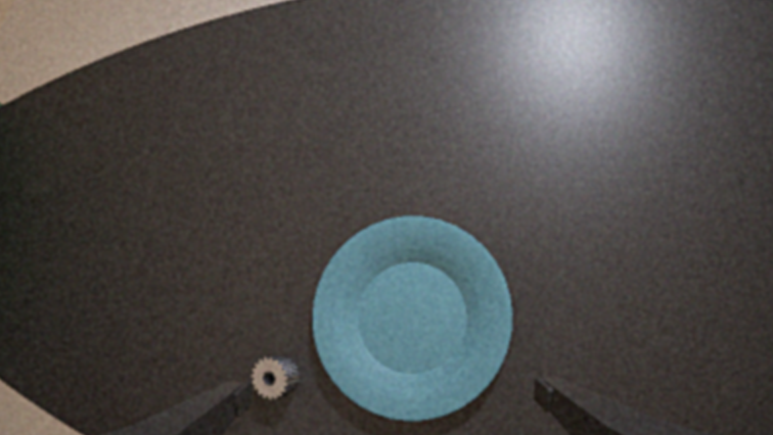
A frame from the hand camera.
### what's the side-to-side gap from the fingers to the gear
8.0 cm to the left.

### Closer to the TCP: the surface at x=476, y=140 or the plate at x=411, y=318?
The plate.

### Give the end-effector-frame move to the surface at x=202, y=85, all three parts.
20.2 cm to the left, then 22.3 cm up, then 26.4 cm forward.

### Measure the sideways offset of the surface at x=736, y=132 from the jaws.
27.3 cm to the right.

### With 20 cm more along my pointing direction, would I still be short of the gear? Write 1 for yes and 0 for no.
0

